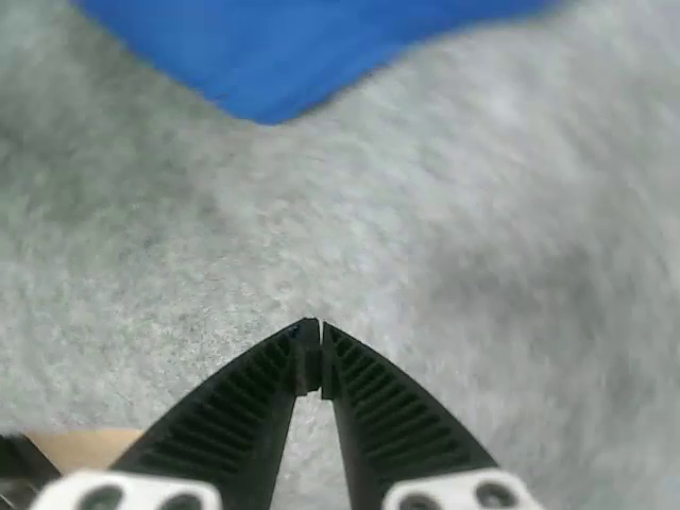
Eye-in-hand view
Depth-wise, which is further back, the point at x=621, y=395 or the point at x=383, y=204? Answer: point at x=621, y=395
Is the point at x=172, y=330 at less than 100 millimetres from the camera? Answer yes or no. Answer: no
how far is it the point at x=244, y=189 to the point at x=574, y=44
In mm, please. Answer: 133
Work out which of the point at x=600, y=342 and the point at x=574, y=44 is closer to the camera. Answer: point at x=574, y=44
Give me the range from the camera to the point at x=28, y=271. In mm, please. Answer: 191
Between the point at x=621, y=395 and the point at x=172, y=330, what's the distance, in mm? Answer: 207
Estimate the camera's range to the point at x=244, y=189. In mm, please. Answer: 188
